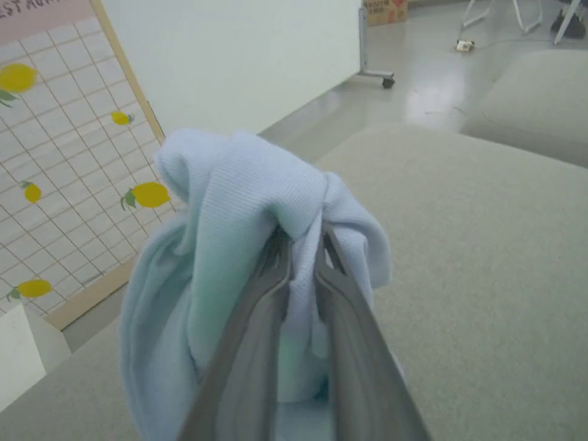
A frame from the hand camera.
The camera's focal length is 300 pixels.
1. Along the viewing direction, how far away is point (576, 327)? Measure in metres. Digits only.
0.292
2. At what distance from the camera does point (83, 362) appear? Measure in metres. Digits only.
0.318
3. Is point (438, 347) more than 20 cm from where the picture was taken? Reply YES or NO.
YES.
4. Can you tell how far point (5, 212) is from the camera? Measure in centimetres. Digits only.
57.7
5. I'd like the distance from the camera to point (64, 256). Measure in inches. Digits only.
27.4
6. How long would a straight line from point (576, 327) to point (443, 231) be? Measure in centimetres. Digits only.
16.5
